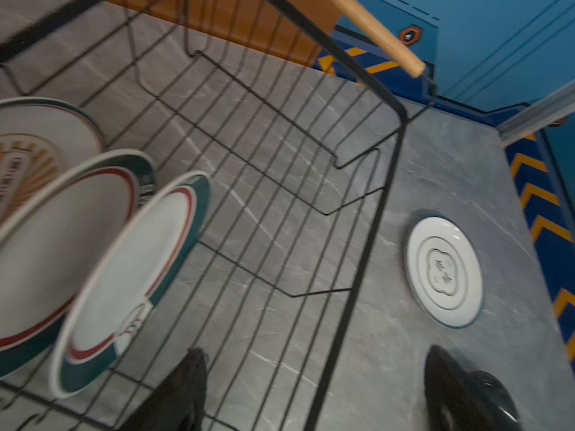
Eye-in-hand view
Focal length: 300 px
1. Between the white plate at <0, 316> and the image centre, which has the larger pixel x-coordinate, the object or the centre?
The centre
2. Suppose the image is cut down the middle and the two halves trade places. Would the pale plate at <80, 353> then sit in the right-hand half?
Yes
